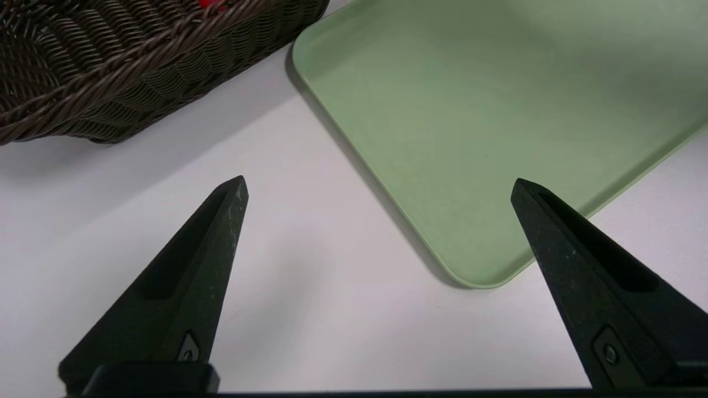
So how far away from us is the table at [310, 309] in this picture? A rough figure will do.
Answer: Looks like 265 millimeters.
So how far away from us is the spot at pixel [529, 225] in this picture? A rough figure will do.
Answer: Looks like 113 millimeters.
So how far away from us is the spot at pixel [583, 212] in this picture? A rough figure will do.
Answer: Looks like 281 millimeters.
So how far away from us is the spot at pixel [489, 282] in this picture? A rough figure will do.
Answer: Looks like 268 millimeters.
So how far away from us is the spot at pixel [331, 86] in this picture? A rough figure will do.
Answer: Looks like 311 millimeters.
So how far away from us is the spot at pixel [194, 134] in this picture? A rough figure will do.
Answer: Looks like 303 millimeters.
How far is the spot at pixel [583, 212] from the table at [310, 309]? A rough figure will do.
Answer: Estimated: 227 millimeters.
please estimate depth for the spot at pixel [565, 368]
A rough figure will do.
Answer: About 254 millimeters from the camera.
